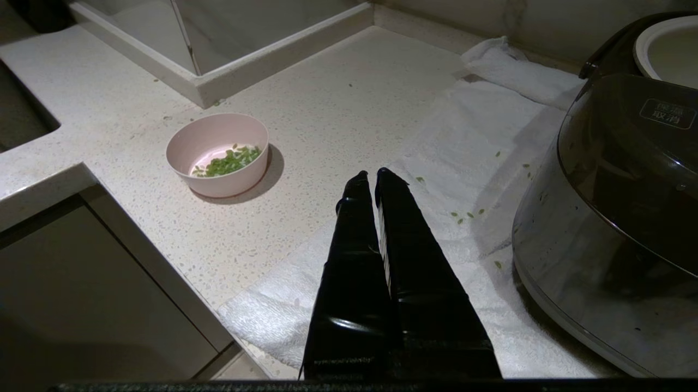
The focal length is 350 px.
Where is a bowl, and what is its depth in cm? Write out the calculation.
Position in the image: (199, 143)
Edge pixels: (166, 155), (268, 155)
Size in the image = 268 - 166 = 102 px
Actual size: about 12.0 cm
Distance from the camera = focal length * actual size / size in the image = 350 * 12.0 / 102 = 41.2 cm
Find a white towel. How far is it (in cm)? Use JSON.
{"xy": [481, 142], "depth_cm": 46.4}
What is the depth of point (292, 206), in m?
0.41
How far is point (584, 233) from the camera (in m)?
0.21
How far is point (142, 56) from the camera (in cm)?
59.7
